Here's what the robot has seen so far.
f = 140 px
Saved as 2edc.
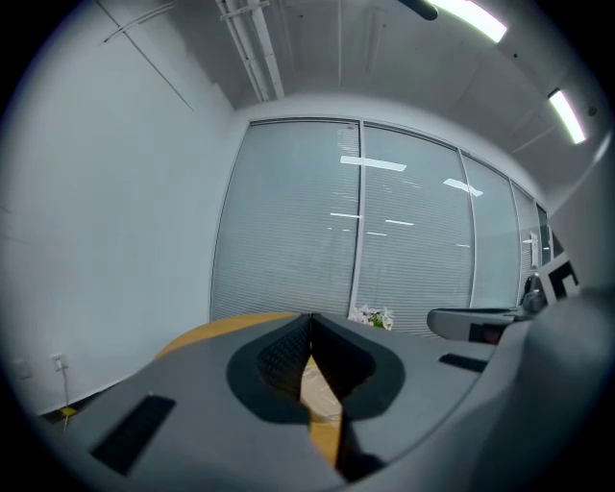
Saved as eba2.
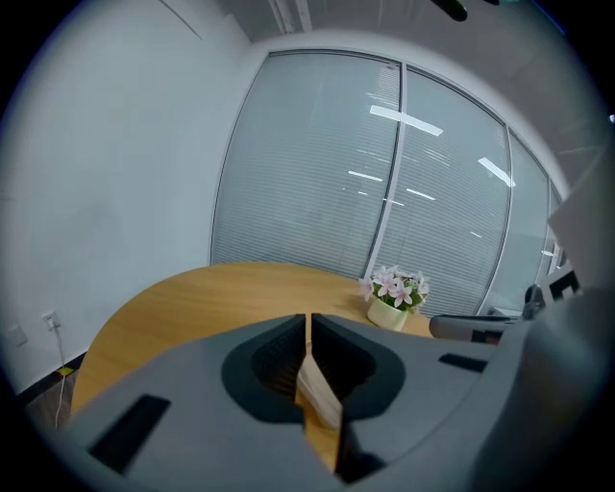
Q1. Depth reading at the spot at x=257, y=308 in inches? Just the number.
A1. 14.0

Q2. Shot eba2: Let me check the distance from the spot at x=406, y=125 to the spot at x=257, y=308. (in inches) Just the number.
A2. 46.3

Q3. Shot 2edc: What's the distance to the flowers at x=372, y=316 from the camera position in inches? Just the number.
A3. 20.4

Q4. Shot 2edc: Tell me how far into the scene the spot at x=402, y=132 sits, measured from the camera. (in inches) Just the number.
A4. 38.5

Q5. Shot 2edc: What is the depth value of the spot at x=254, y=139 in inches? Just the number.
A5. 42.3

